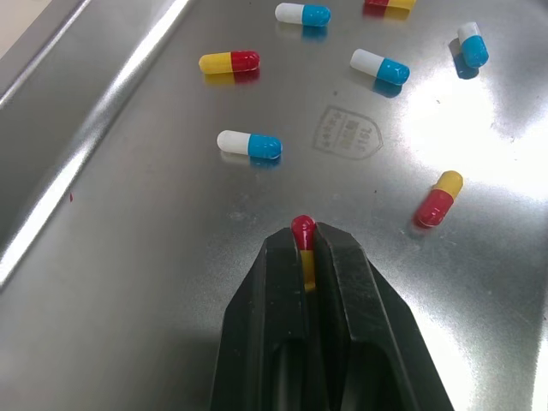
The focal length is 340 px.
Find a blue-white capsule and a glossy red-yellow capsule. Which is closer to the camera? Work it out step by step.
Blue-white capsule: at (317, 16), depth ~ 13.4 cm
Glossy red-yellow capsule: at (434, 207), depth ~ 10.2 cm
Compare the depths: 10.2 < 13.4
Closer to the camera: glossy red-yellow capsule
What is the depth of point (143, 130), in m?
0.121
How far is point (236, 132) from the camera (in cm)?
11.7
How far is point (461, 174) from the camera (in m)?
0.110
